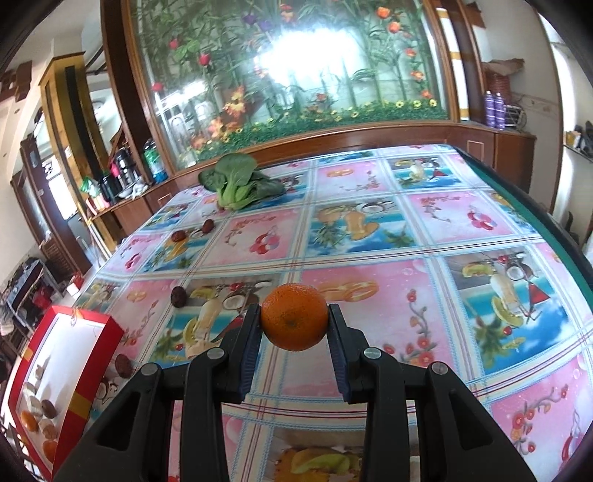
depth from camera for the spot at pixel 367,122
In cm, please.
In this image, the depth of the spot at pixel 367,122 is roughly 104.0 centimeters.
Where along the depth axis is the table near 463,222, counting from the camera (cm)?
Along the camera's viewing axis, the table near 463,222 is 22.6 centimeters out.
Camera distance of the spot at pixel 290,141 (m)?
Measured from the camera, the spot at pixel 290,141 is 1.097 meters away.
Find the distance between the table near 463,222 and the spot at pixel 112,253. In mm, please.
The segment joining the table near 463,222 and the spot at pixel 112,253 has a length of 2410 millimeters.
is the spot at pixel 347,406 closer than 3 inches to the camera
nope
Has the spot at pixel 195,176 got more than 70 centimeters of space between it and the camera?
yep
